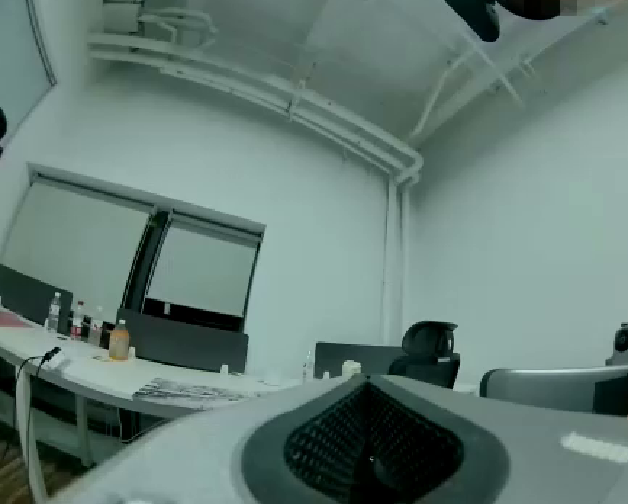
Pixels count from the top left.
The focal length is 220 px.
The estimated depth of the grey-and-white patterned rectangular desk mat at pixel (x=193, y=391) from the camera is 0.78 m.
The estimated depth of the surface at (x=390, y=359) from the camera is 1.50 m.
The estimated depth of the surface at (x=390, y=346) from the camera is 1.53 m.
